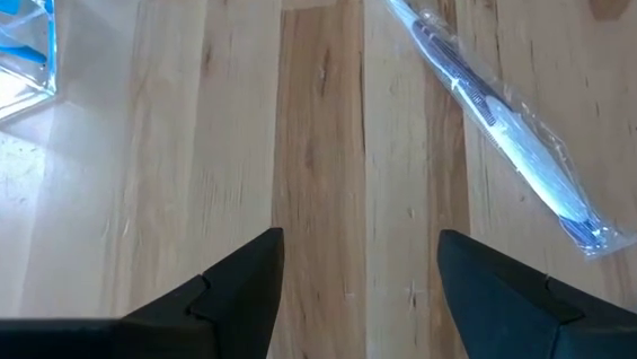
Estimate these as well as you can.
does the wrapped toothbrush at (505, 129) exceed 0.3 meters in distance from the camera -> no
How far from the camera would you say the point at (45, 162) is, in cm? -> approximately 20.7 centimeters
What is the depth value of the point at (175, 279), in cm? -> approximately 17.5 centimeters
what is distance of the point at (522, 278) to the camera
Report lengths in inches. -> approximately 2.8 inches
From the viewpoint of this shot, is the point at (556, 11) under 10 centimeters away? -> no
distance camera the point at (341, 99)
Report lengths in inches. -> approximately 7.0 inches
